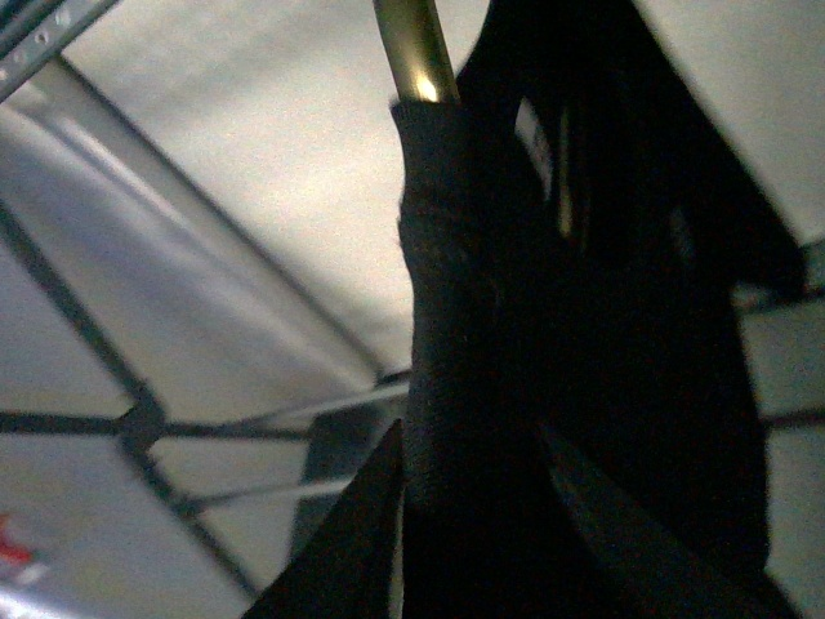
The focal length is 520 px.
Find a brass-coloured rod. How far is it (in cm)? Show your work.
Position in the image: (413, 39)
Opposite edges: (387, 57), (443, 42)
Span in pixels = √((443 - 387)² + (57 - 42)²) = 58 px
True span ≈ 1.1 cm
Distance from the camera = focal length · true span / span in pixels = 520 · 1.1 / 58 = 9.9 cm
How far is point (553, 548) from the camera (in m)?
0.081
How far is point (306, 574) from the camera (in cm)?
6.2
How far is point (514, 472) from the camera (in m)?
0.082
